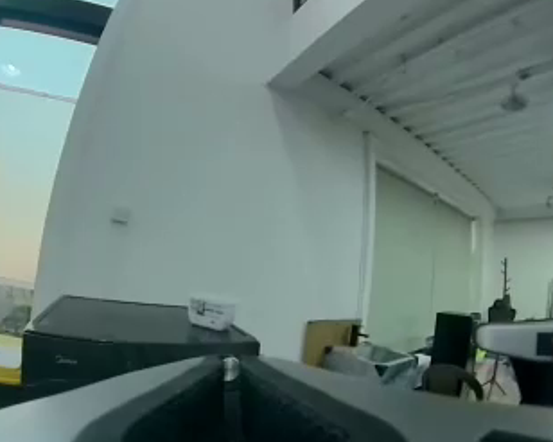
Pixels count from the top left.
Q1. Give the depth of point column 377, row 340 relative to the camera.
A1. 275.0 centimeters

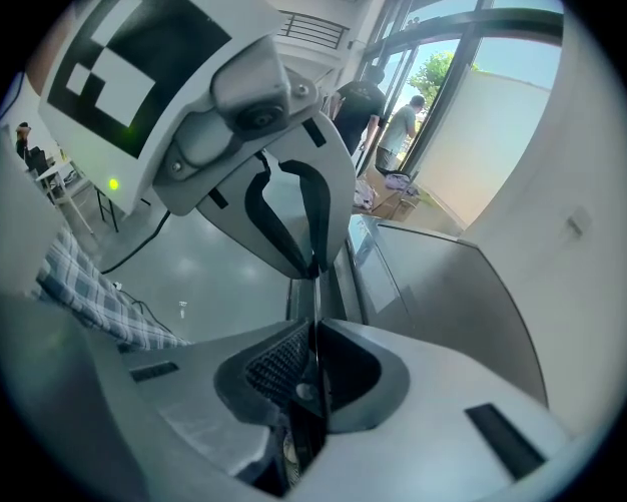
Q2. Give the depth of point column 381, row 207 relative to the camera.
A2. 106.1 centimeters

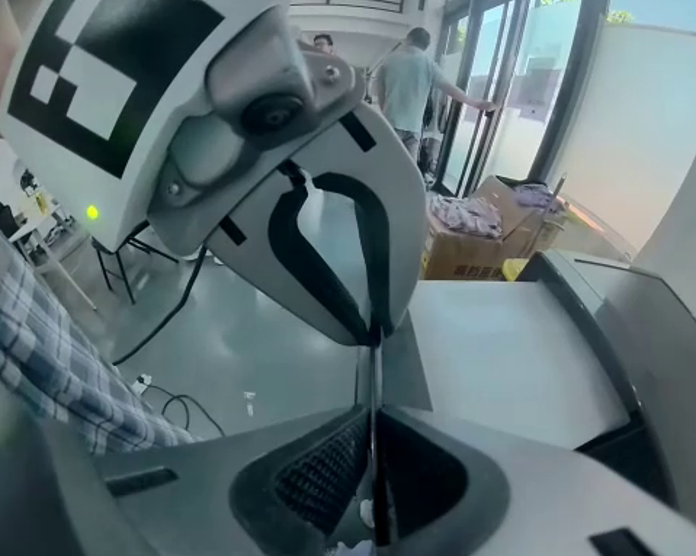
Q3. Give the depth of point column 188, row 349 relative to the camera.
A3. 102.8 centimeters

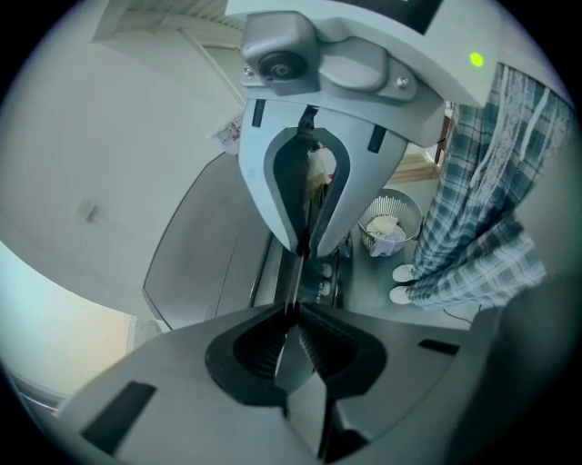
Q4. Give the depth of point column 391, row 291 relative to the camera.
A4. 71.6 centimeters

